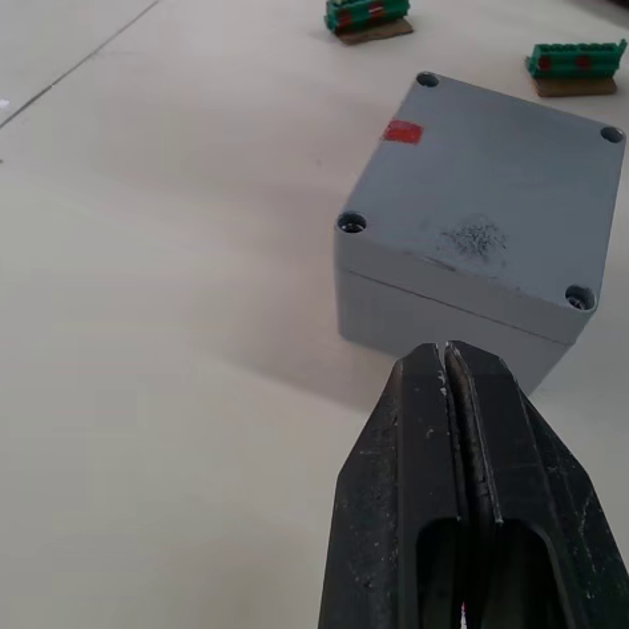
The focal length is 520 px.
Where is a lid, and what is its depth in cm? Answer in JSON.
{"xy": [500, 200], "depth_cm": 14.5}
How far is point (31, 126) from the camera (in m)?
0.221
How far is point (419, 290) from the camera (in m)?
0.144
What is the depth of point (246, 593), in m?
0.137
